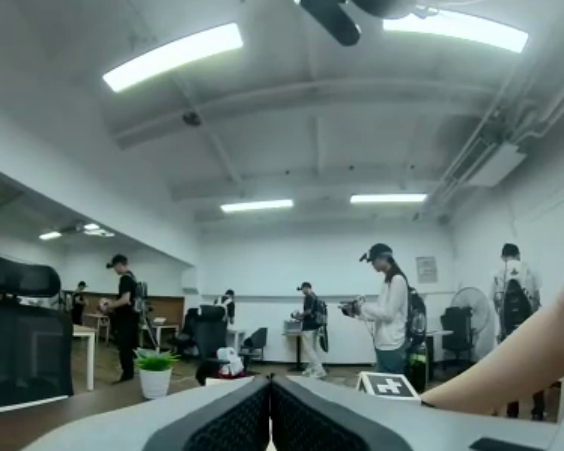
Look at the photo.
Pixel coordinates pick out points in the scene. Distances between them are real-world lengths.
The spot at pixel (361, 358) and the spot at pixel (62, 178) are 18.0 ft apart.
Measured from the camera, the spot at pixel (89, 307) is 14.8 ft away.
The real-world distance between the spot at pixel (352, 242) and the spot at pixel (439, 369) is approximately 9.7 ft.
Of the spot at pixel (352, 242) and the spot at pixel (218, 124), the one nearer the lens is the spot at pixel (218, 124).
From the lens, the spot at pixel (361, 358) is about 12.5 ft away.
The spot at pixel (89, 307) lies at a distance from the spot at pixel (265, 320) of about 15.6 ft.
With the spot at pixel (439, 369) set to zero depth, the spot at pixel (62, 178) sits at -4.1 ft.
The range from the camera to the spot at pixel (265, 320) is 14.0 ft.
